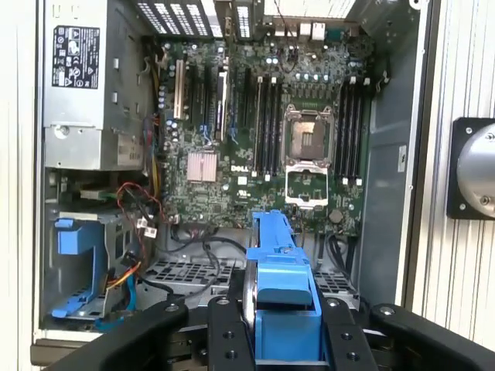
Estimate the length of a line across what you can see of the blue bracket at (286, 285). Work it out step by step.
Actual span: about 2.0 cm
Endpoints: (257, 288), (315, 283)
Span in pixels = sqrt((315 - 257)^2 + (288 - 283)^2) = 58 px
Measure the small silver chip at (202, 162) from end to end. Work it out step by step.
Actual span: about 4.4 cm
Endpoints: (202, 152), (202, 181)
Span in pixels = 181 - 152 = 29 px
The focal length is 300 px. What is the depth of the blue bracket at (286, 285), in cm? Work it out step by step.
Distance from the camera = focal length * actual span / span in pixels = 300 * 2.0 / 58 = 10.3 cm
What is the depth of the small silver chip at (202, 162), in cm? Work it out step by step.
Distance from the camera = focal length * actual span / span in pixels = 300 * 4.4 / 29 = 45.5 cm
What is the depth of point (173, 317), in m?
0.094
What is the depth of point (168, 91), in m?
0.459
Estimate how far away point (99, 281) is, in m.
0.393
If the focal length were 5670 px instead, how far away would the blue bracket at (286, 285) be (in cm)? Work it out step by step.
Distance from the camera = focal length * actual span / span in pixels = 5670 * 2.0 / 58 = 195.5 cm
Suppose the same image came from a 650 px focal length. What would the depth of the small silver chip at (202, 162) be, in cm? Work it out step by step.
Distance from the camera = focal length * actual span / span in pixels = 650 * 4.4 / 29 = 98.6 cm
